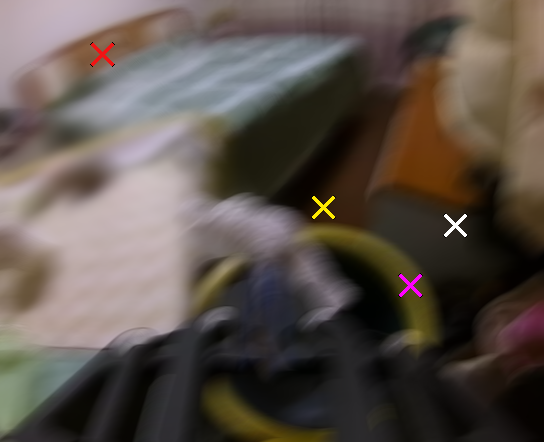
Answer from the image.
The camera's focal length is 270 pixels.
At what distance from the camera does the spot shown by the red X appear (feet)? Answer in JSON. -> {"result_ft": 6}
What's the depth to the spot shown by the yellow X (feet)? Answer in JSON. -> {"result_ft": 4}
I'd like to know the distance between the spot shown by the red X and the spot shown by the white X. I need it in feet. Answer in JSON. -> {"result_ft": 9}
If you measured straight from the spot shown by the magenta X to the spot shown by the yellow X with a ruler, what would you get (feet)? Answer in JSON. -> {"result_ft": 4}
